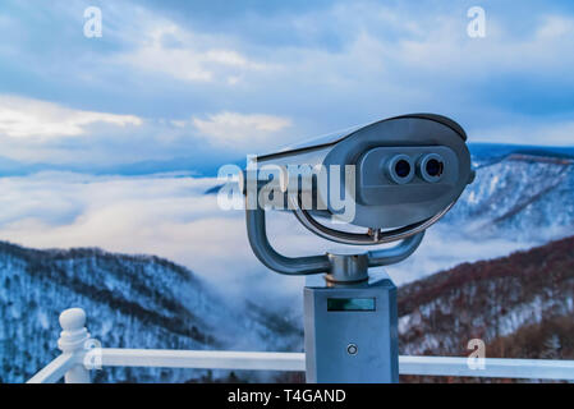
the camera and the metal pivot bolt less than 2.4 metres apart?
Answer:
yep
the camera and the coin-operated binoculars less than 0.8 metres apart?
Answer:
nope
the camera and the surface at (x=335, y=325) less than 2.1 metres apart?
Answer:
yep
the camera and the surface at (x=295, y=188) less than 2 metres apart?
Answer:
yep
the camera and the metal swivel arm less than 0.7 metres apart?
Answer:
nope
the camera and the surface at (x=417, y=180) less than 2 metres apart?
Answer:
yep
